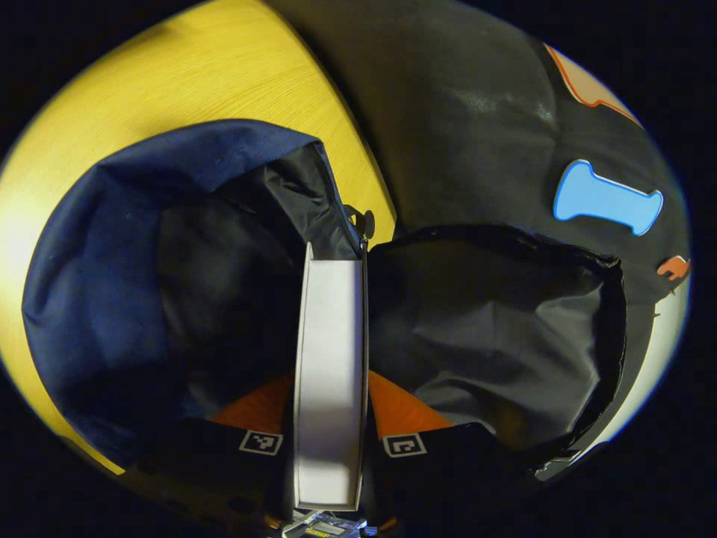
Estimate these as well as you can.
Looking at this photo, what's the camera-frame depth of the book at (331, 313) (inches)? 5.3
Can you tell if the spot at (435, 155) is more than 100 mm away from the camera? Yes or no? yes
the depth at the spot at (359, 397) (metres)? 0.105
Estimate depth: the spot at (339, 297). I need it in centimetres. 14.0
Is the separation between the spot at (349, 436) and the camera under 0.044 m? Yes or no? no
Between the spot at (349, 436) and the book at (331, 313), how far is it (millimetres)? 79
